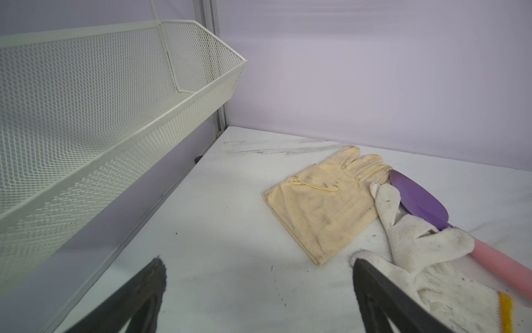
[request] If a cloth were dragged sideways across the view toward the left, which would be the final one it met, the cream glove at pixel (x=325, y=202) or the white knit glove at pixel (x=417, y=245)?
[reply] the cream glove
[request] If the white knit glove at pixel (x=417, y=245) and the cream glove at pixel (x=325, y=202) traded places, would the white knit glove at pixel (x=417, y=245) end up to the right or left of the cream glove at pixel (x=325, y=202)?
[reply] left
